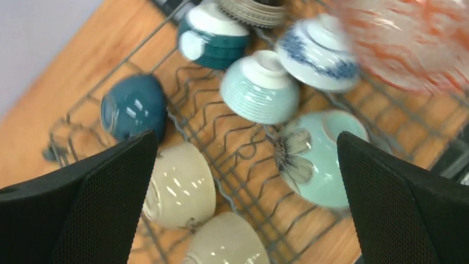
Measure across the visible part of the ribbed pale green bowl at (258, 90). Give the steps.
Actual size: about 8.3 cm
Edge pixels: (232, 110), (286, 73)
Apparent size = sqrt((286 - 232)^2 + (110 - 73)^2) = 65 px
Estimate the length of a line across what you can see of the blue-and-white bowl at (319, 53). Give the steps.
Actual size: about 9.8 cm
Edge pixels: (300, 20), (332, 91)
Apparent size = sqrt((332 - 300)^2 + (91 - 20)^2) = 78 px
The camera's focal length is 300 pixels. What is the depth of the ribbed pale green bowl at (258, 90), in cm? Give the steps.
Distance = focal length * actual size / apparent size = 300 * 8.3 / 65 = 38.3 cm
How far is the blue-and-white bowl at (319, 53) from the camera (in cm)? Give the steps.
Distance = focal length * actual size / apparent size = 300 * 9.8 / 78 = 37.7 cm
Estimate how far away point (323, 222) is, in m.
0.381
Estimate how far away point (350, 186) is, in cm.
12.9
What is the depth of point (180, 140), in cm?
49.3
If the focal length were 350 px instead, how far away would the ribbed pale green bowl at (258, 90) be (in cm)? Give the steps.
Distance = focal length * actual size / apparent size = 350 * 8.3 / 65 = 44.7 cm
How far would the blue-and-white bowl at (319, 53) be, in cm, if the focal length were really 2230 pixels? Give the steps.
Distance = focal length * actual size / apparent size = 2230 * 9.8 / 78 = 280.2 cm
